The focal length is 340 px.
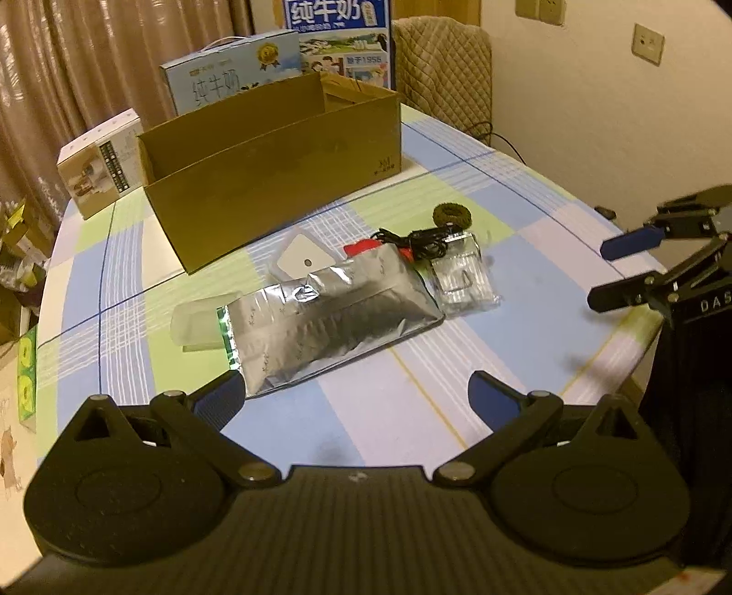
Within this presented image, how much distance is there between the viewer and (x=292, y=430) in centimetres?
25.2

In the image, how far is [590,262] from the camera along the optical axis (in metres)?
0.349

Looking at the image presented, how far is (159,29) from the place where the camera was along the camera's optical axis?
0.921 meters

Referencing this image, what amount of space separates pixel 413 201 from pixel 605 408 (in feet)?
1.313

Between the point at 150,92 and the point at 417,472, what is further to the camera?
the point at 150,92

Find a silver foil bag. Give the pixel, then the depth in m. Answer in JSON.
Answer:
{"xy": [330, 316], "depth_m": 0.273}

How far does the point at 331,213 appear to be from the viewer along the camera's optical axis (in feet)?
1.428

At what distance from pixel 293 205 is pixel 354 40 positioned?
1.538ft

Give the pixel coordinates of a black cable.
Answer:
(421,240)

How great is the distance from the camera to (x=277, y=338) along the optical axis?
0.269 metres

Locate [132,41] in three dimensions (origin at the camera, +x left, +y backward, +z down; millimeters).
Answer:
(937, -893, -1033)

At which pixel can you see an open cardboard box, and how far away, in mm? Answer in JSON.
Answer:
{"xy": [275, 192], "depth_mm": 383}

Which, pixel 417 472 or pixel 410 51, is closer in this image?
pixel 417 472

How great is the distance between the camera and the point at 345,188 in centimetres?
44.8

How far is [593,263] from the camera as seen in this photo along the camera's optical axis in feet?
1.145

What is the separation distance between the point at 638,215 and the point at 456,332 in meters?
0.813

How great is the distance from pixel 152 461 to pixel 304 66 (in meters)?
0.792

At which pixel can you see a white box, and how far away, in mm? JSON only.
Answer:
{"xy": [101, 165], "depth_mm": 458}

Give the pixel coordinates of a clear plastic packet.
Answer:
[462, 279]

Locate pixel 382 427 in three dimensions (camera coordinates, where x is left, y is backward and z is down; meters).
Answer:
(-0.019, -0.250, 0.107)

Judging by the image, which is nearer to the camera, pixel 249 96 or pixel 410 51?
pixel 249 96

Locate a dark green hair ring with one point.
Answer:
(452, 215)

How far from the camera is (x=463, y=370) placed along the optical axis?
0.914 ft
